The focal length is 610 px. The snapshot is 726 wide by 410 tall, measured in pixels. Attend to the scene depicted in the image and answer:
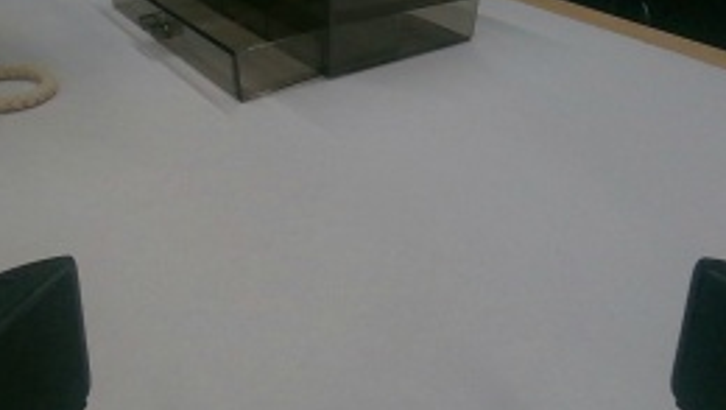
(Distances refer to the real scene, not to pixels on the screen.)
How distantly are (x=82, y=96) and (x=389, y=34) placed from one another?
0.201 meters

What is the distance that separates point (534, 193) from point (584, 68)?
0.174 m

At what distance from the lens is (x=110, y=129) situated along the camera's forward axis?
1.083 feet

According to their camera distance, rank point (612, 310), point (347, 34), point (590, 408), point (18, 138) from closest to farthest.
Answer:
point (590, 408) → point (612, 310) → point (18, 138) → point (347, 34)

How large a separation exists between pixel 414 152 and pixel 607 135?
4.41 inches

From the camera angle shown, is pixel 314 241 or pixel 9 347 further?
pixel 314 241

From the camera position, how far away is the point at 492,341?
0.710ft

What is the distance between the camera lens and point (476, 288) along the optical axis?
23.9 cm

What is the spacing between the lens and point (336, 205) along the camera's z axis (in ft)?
0.922

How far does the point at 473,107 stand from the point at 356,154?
0.093 metres

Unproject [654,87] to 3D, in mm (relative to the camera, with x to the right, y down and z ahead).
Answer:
(187, -75, 411)

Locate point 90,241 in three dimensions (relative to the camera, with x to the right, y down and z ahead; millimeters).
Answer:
(-115, 15, 248)

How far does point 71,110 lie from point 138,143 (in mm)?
63

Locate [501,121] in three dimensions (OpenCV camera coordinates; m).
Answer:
(0.079, -0.048, 0.361)

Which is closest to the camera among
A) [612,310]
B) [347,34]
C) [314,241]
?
[612,310]

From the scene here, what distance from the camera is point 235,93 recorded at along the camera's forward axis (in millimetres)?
363

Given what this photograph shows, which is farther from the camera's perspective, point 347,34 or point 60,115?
point 347,34

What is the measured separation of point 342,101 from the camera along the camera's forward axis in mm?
373

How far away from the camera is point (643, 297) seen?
241 mm

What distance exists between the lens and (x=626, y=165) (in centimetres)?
32.5

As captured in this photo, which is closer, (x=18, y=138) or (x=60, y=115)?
(x=18, y=138)

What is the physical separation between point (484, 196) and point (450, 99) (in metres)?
0.107

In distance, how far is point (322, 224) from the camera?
0.268 metres
